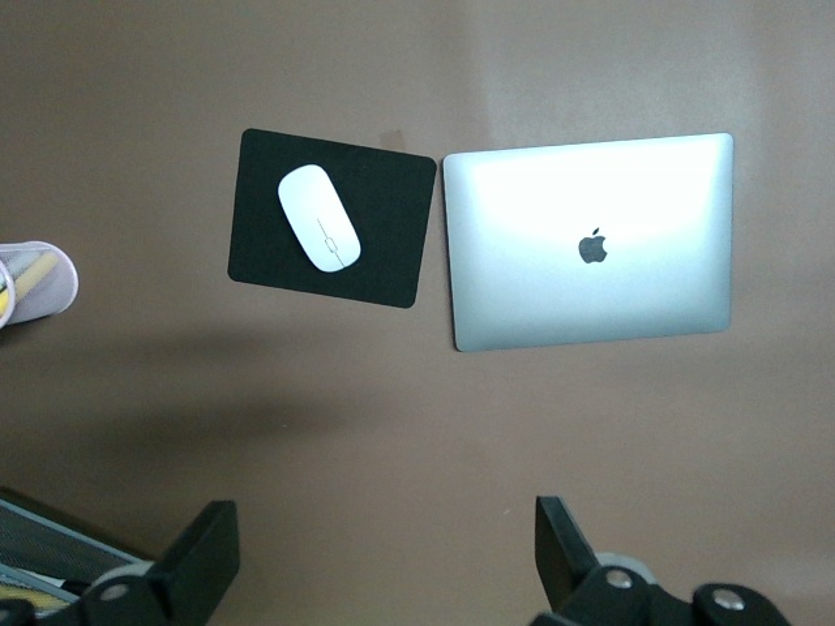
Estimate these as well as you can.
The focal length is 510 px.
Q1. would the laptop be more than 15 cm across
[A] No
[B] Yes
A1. B

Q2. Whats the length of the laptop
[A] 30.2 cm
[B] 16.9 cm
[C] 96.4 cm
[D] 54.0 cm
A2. A

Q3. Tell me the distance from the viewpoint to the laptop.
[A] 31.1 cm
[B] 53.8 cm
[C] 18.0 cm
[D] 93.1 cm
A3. B

